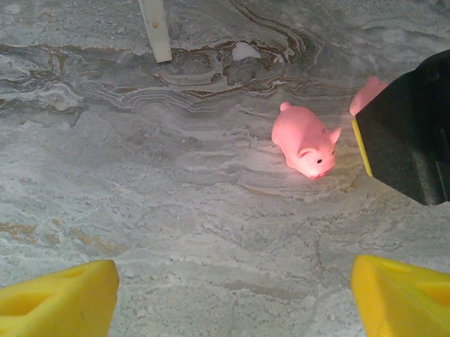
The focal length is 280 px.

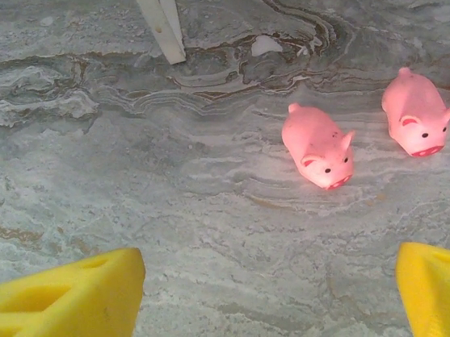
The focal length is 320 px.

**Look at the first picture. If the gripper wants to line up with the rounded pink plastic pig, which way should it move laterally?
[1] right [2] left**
1

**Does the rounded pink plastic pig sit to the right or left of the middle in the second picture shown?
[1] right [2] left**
1

